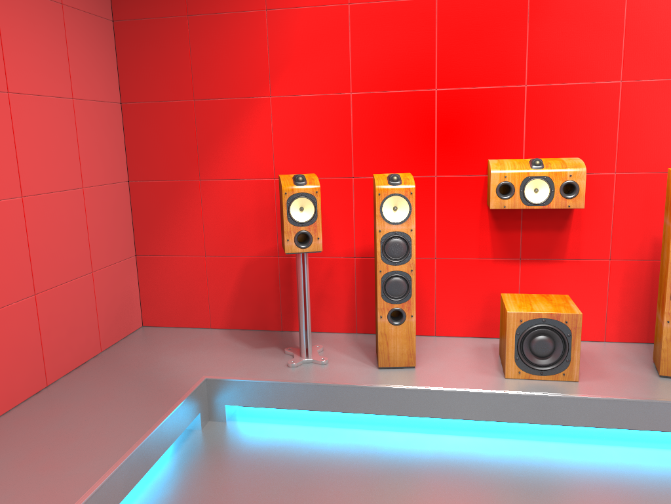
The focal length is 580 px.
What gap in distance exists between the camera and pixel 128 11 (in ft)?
11.9

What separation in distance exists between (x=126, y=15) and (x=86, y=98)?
2.12 ft

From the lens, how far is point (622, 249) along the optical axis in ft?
11.0

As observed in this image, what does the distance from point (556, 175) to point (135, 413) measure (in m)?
2.46

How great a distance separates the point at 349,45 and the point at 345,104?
33cm

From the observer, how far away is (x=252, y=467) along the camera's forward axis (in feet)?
8.88

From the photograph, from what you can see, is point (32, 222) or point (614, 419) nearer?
point (614, 419)

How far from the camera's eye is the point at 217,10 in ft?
11.5

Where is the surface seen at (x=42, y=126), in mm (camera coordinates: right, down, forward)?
(-1520, -652, 3020)

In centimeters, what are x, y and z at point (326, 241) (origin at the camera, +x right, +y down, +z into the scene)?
(-6, -6, 367)

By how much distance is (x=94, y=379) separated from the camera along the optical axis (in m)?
3.14

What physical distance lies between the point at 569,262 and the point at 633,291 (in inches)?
15.8

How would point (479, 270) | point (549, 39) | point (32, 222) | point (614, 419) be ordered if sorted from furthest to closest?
point (479, 270) > point (549, 39) > point (32, 222) > point (614, 419)

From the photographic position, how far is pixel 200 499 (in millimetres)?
2476

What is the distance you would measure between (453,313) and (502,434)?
0.87 metres

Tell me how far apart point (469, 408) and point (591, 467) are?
1.93ft

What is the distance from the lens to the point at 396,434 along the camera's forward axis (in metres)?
2.97

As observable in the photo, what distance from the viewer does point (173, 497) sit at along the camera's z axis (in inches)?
98.4

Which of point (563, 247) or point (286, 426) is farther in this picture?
point (563, 247)

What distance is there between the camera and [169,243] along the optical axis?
387 cm

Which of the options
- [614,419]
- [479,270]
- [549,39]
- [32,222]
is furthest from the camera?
[479,270]

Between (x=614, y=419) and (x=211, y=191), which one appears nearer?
(x=614, y=419)

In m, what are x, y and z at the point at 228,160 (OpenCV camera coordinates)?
(-0.68, -0.58, 3.68)
